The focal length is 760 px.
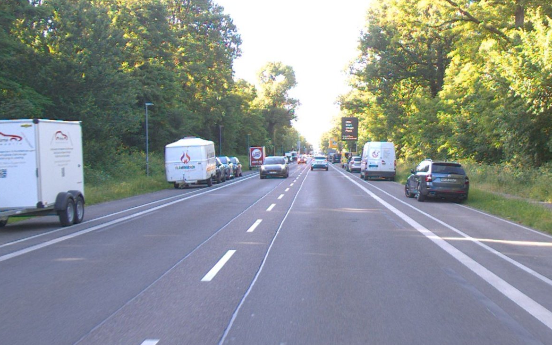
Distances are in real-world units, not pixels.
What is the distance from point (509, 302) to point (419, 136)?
6240cm

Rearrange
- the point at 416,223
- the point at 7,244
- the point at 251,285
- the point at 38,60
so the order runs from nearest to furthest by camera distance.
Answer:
1. the point at 251,285
2. the point at 7,244
3. the point at 416,223
4. the point at 38,60

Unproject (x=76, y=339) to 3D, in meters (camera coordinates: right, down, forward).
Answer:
(-1.65, 1.32, 6.54)

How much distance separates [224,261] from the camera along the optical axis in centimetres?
1103

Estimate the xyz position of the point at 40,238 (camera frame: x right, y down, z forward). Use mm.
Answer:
(-4671, 1242, 15698)

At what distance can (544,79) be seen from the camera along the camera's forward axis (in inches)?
1205

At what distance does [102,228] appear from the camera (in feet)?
56.3

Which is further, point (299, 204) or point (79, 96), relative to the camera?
point (79, 96)

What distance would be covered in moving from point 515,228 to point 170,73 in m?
59.7

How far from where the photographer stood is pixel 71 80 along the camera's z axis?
37632mm

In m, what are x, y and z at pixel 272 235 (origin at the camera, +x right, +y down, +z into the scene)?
(-0.06, 1.14, 14.51)

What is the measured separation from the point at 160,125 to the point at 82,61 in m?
37.3

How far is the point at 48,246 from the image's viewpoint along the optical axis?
14.0m

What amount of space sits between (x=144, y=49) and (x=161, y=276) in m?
67.7

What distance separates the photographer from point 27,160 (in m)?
17.1

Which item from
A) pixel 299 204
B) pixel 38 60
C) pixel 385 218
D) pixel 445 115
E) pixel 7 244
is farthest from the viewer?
pixel 445 115

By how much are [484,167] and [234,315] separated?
128ft

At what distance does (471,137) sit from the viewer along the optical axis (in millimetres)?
48573

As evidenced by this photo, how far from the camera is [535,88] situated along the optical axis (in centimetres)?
3152

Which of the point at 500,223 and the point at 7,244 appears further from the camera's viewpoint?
the point at 500,223

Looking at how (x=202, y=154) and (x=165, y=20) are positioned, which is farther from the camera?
(x=165, y=20)

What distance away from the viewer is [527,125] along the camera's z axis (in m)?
33.0

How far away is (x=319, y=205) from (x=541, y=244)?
10574 mm
